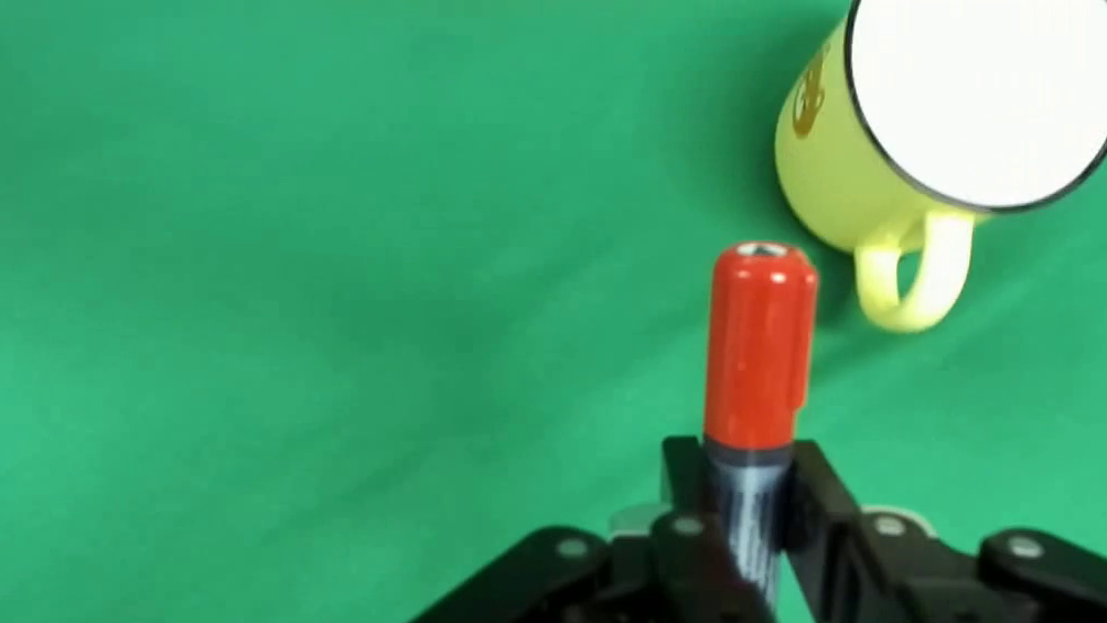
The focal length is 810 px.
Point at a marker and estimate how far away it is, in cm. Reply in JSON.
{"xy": [765, 274], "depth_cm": 14.4}
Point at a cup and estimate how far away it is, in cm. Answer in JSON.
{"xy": [952, 114], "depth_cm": 24.5}
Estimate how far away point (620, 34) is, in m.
0.328
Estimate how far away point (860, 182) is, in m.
0.268
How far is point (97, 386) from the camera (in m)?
0.298
